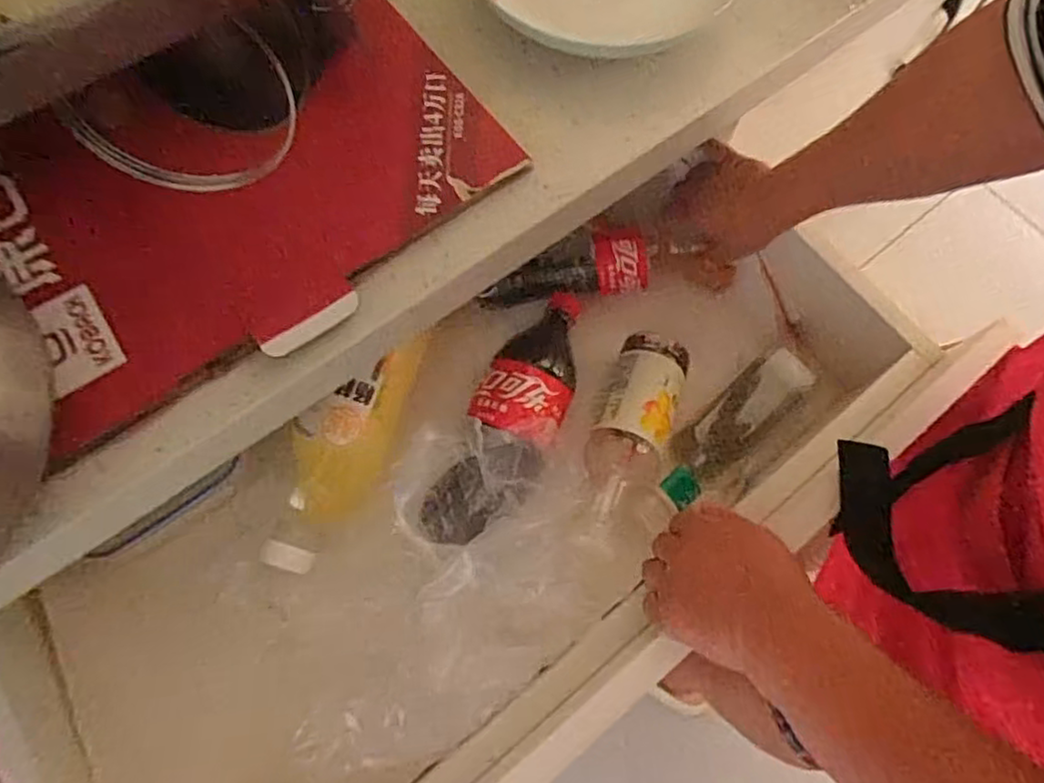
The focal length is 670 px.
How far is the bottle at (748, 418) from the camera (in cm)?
58.8
